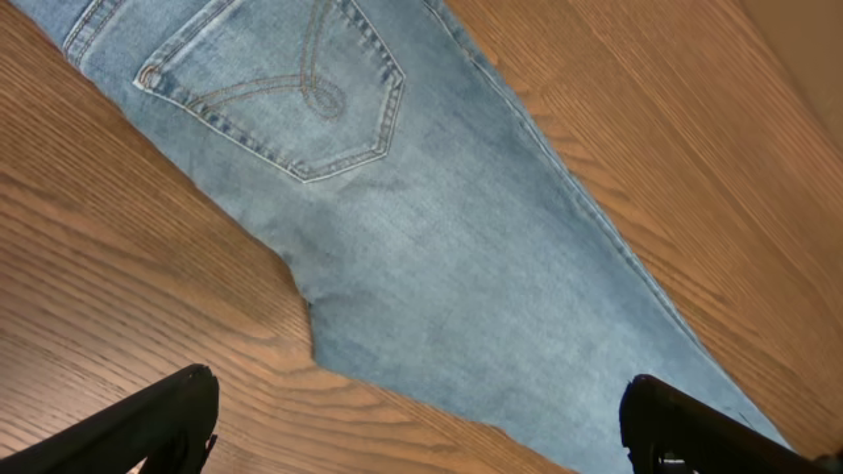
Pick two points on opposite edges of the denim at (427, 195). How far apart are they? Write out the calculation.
Physical size ≈ 23.9 cm
Edge pixels: (306, 299), (526, 113)
Size in pixels = √((526 − 306)² + (299 − 113)²) = 288 px
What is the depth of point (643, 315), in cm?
42.8
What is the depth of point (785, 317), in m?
0.507
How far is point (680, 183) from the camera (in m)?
0.437
